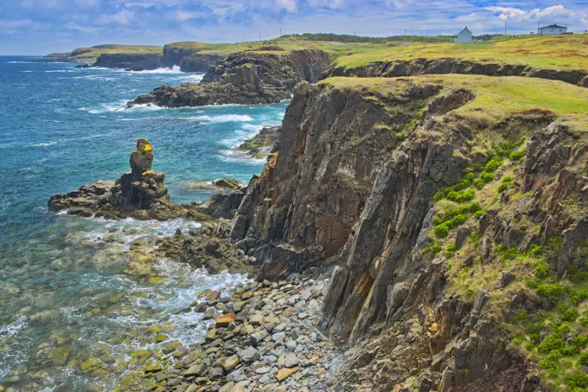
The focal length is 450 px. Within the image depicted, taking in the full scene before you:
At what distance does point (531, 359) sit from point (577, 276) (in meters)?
3.26

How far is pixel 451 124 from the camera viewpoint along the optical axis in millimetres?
24734

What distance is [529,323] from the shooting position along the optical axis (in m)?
14.7

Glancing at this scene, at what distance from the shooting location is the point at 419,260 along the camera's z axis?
2030 centimetres

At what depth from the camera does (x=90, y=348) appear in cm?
2962

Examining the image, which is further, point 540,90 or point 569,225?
point 540,90

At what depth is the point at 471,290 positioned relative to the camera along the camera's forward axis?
1675cm

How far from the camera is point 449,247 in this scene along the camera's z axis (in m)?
19.3

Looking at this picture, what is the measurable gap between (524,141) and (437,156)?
15.9ft

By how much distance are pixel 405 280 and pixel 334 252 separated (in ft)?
50.0

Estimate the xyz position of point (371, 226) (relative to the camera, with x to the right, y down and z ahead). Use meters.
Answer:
(4.25, 1.66, 24.67)

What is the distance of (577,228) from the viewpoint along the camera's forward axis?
15.1 meters

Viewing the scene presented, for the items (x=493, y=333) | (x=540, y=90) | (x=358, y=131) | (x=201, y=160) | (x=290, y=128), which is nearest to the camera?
(x=493, y=333)

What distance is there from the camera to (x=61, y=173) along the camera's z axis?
226 ft

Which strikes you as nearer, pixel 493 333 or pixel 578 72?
pixel 493 333

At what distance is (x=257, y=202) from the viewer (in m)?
44.1

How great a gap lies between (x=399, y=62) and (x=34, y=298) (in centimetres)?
5247

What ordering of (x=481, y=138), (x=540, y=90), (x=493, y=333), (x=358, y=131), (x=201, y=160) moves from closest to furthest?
1. (x=493, y=333)
2. (x=481, y=138)
3. (x=540, y=90)
4. (x=358, y=131)
5. (x=201, y=160)

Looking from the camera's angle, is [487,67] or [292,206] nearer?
[292,206]

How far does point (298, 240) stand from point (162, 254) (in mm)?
13842

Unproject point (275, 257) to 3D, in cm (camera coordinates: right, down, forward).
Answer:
(-154, 508, 3722)

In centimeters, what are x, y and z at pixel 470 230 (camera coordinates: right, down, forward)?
(771, 151, 1961)

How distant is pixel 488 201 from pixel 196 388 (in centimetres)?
1808
